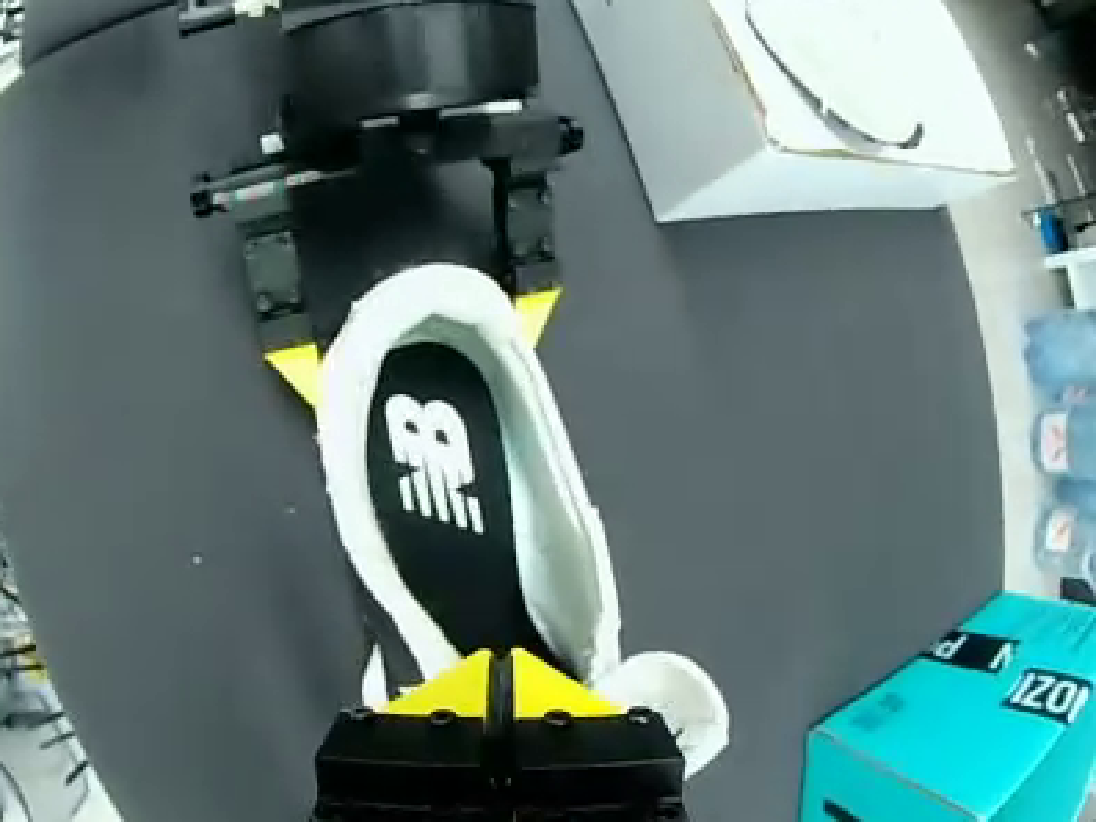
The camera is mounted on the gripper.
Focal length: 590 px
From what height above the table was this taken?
approximately 27.0 centimetres
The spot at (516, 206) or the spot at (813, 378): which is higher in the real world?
the spot at (516, 206)
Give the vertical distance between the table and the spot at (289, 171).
approximately 7.8 centimetres
